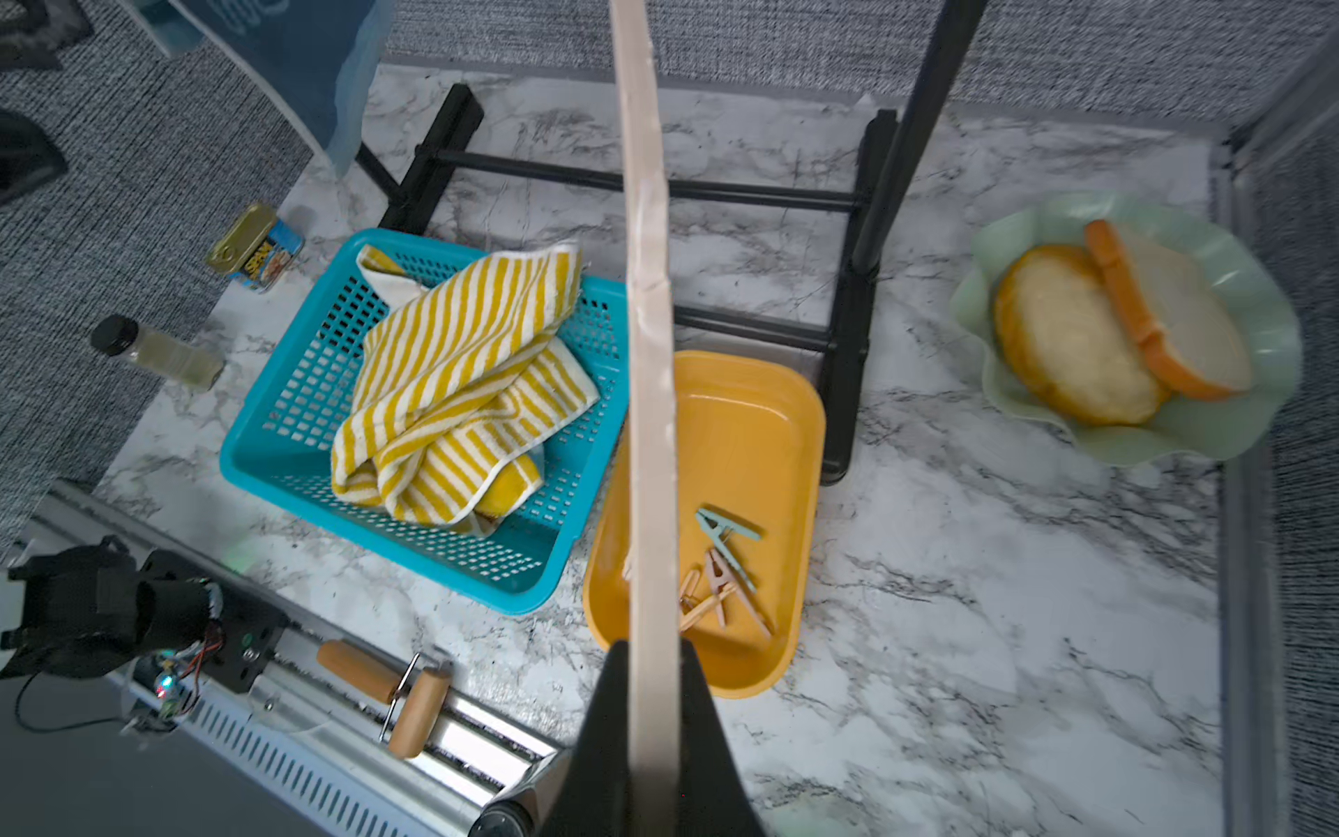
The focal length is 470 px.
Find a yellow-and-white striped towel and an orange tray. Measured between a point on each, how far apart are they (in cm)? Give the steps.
Yellow-and-white striped towel: at (464, 361), depth ≈ 39.5 cm
Orange tray: at (747, 406), depth ≈ 45.8 cm
Offset across the image ≈ 25.4 cm
Depth offset = 45.8 - 39.5 = 6.3 cm
Straight-line distance = √(offset across the image² + depth offset²) = √(25.4² + 6.3²) = 26.2 cm
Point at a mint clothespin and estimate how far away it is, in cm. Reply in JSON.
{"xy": [733, 556], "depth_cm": 40.9}
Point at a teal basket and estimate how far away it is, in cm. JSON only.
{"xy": [239, 464], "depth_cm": 42.7}
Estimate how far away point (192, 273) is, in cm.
67.3
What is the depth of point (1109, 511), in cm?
38.2
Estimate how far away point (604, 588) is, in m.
0.391
